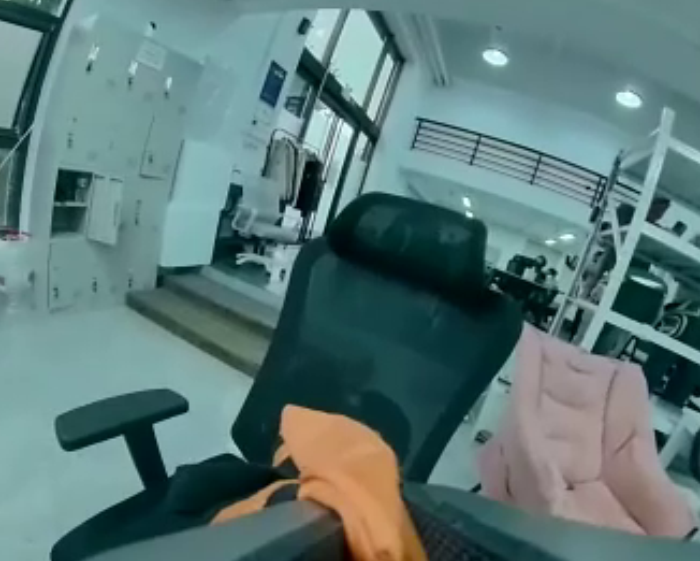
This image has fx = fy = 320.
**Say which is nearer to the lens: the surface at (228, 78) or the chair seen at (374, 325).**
The chair seen at (374, 325) is nearer.

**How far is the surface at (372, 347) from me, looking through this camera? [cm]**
65.7 cm.

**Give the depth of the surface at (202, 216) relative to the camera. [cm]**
About 269.2 cm from the camera.

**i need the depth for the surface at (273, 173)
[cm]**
376.8 cm, roughly.

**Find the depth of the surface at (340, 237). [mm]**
715 mm or so.

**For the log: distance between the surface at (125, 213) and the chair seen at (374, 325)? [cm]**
roughly 224.8 cm

